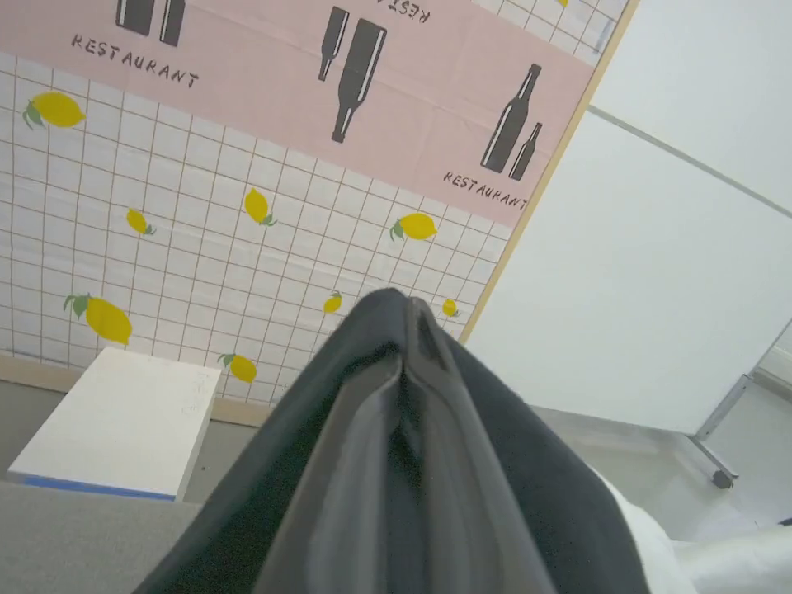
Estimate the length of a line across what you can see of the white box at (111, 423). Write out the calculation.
Actual span ≈ 22.3 cm
Edges: (52, 411), (202, 443)
Span in the image = √((202 - 52)² + (443 - 411)²) = 153 px
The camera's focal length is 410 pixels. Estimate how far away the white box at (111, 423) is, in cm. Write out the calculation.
Depth = focal length × actual span / span in the image = 410 × 22.3 / 153 = 59.8 cm
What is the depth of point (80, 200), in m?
0.630
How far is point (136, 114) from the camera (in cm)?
58.9
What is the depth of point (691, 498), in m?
1.192
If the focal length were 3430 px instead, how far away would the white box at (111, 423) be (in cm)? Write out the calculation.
Depth = focal length × actual span / span in the image = 3430 × 22.3 / 153 = 499.9 cm
